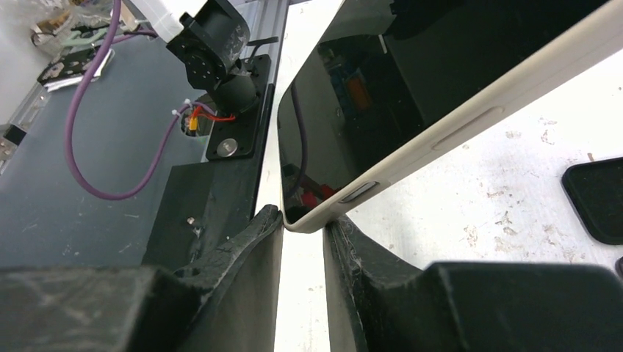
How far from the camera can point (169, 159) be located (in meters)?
0.461

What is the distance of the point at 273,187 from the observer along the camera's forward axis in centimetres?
38.8

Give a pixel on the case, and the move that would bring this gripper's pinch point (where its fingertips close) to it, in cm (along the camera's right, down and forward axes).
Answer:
(471,122), offset (4.0, -3.0, -7.8)

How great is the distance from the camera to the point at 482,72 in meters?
0.066

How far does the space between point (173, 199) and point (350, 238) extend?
0.369m

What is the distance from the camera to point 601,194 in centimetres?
27.9

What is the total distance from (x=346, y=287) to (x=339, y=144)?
0.173 ft

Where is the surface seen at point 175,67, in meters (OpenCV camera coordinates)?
(-0.246, -0.199, 0.586)

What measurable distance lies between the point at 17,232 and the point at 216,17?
0.439 meters

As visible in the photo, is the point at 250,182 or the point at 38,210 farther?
the point at 38,210

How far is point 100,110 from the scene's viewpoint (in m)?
0.584

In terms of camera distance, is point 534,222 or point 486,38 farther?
point 534,222

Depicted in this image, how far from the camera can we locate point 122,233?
0.413 meters

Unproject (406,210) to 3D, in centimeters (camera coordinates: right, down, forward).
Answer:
(10.0, 3.6, 32.6)

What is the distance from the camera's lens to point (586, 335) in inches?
1.16

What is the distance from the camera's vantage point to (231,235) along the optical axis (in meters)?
0.364

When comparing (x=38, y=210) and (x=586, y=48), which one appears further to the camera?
(x=38, y=210)

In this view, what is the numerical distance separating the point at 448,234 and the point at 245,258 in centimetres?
26.6
